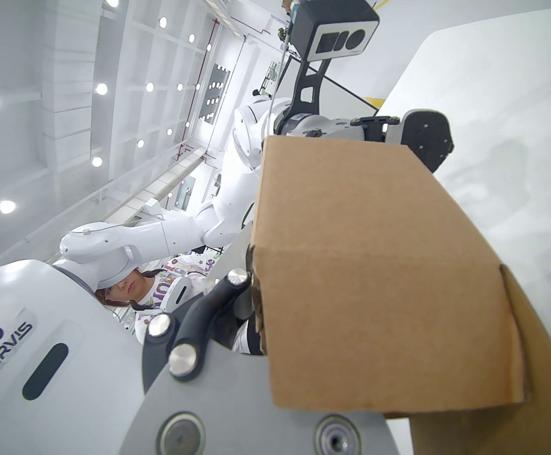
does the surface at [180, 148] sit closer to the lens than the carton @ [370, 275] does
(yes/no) no
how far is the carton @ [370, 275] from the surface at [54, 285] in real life Approximately 0.435 metres.
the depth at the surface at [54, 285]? It's about 0.295 metres away.
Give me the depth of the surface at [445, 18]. I'd say 1.203 metres.
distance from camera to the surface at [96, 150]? Somewhere near 4.470 metres.
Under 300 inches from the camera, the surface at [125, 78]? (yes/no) yes
